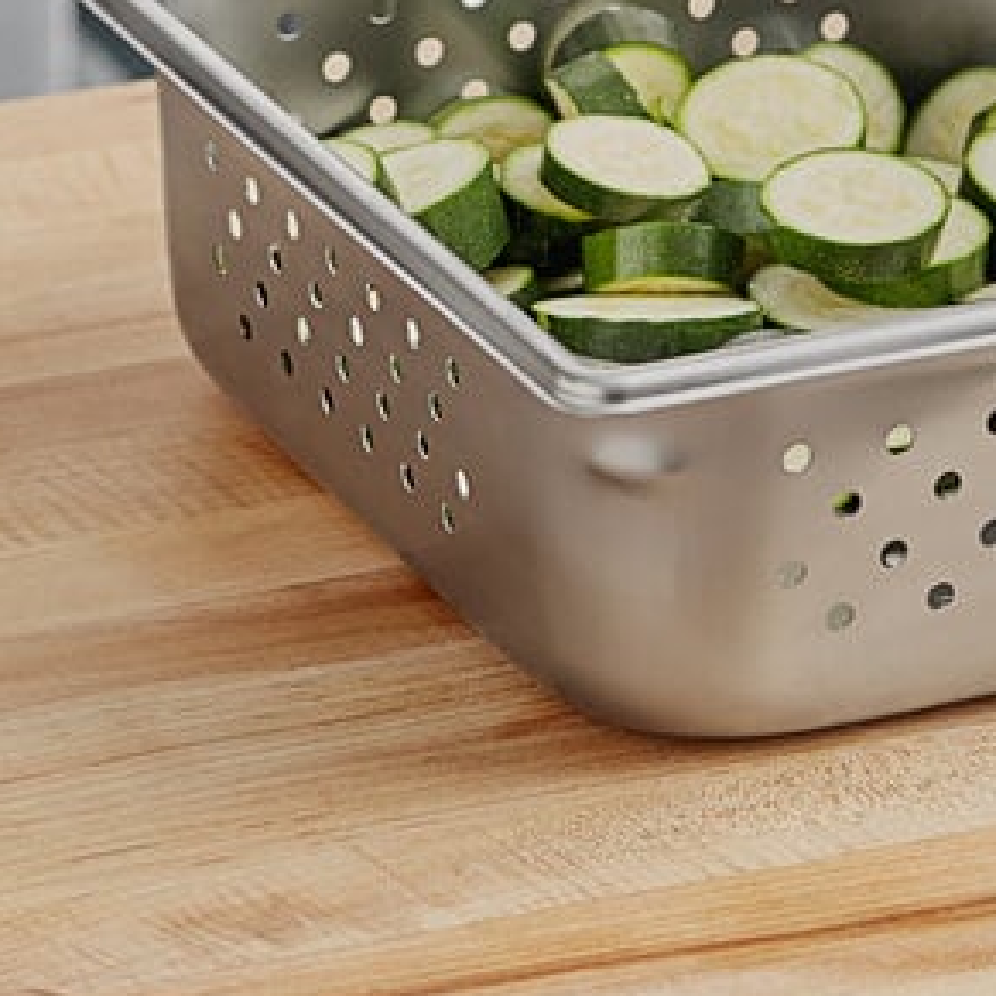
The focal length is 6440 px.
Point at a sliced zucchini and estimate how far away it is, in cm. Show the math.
Position in the image: (645, 323)
Endpoints: (542, 326), (761, 323)
Size in the image = sqrt((761 - 542)^2 + (326 - 323)^2) = 219 px
Actual size: about 5.0 cm
Distance from the camera = focal length * actual size / size in the image = 6440 * 5.0 / 219 = 147.0 cm
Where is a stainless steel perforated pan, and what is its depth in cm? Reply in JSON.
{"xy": [908, 422], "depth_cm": 144.5}
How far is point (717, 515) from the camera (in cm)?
143.4
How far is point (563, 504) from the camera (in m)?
1.440
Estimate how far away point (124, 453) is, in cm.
158.1
